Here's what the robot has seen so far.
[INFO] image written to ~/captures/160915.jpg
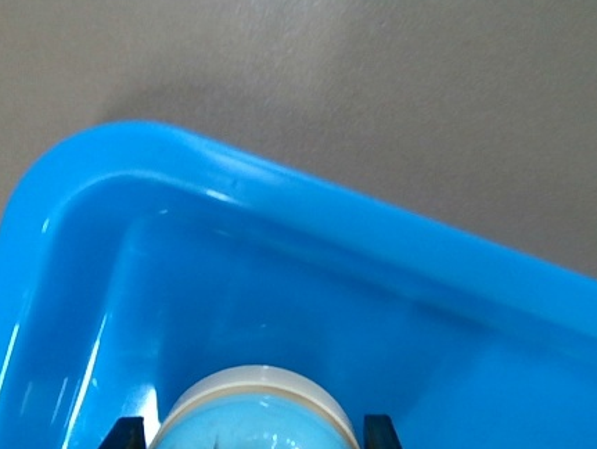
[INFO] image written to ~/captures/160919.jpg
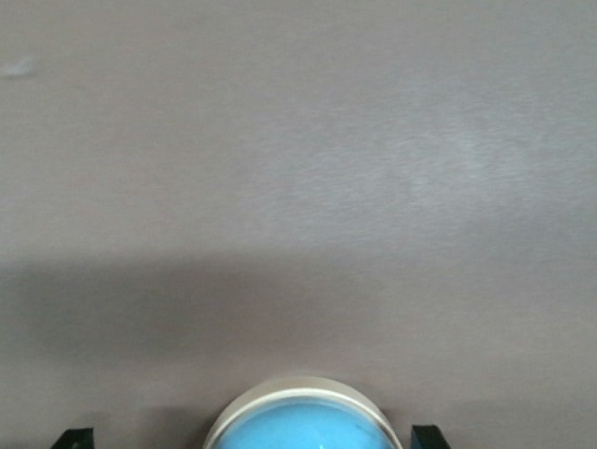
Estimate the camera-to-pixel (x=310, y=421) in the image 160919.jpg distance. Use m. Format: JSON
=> {"estimate_m": 0.131}
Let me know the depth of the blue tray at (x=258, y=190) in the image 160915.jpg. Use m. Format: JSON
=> {"estimate_m": 0.130}
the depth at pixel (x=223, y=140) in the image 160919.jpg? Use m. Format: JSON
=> {"estimate_m": 0.164}
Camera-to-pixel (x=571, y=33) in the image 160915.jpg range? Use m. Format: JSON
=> {"estimate_m": 0.159}
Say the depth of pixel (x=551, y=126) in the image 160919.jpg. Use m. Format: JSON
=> {"estimate_m": 0.169}
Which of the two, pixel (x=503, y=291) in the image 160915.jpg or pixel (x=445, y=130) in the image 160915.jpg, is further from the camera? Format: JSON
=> {"estimate": "pixel (x=445, y=130) in the image 160915.jpg"}
